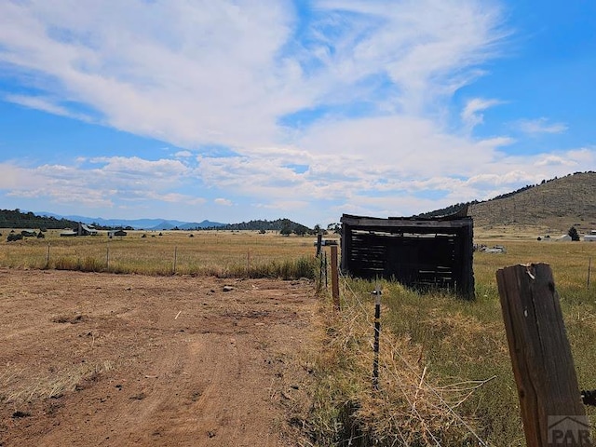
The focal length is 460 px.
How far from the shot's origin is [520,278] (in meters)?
1.79

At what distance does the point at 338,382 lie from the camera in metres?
5.18

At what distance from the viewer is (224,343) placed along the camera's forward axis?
26.7 ft

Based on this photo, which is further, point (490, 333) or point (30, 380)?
point (490, 333)

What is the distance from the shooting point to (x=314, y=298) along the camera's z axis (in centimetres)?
1309

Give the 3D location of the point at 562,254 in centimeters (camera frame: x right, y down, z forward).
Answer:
(2218, 261, 3812)

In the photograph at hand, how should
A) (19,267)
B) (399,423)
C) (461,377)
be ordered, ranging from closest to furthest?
(399,423) → (461,377) → (19,267)

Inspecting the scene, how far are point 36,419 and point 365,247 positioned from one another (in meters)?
11.3

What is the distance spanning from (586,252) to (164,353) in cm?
4305

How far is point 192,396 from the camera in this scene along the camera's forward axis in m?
5.57

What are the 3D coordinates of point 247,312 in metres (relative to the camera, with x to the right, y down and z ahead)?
(-1.24, 2.17, 11.11)

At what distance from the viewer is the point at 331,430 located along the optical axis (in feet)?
14.3

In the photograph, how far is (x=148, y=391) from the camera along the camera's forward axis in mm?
5730

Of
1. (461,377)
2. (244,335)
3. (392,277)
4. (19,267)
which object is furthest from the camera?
(19,267)

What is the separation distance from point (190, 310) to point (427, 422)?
27.3 feet

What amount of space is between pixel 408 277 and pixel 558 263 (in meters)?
19.2

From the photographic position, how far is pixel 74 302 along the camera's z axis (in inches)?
475

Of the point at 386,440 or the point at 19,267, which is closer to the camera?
the point at 386,440

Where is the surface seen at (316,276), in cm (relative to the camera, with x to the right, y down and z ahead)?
(63, 182, 1573)

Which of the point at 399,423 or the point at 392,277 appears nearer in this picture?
the point at 399,423

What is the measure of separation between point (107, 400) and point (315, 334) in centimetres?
364

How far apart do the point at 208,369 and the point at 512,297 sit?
5.58 meters

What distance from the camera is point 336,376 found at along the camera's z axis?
217 inches
